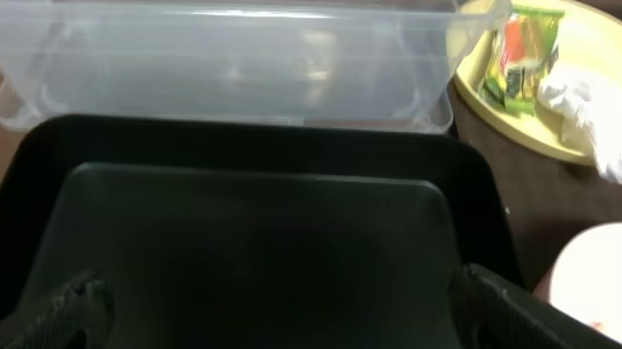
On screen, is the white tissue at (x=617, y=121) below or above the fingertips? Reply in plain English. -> In the photo, the white tissue at (x=617, y=121) is above the fingertips.
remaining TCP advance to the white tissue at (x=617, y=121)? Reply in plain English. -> 17.9 centimetres in the pointing direction.
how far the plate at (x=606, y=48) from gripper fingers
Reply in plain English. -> The gap is 40.3 centimetres.
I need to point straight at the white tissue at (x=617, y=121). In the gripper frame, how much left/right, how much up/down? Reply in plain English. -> Go 22.6 centimetres right and 3.4 centimetres down.
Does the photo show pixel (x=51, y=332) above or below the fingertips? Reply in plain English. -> In the photo, pixel (x=51, y=332) is below the fingertips.
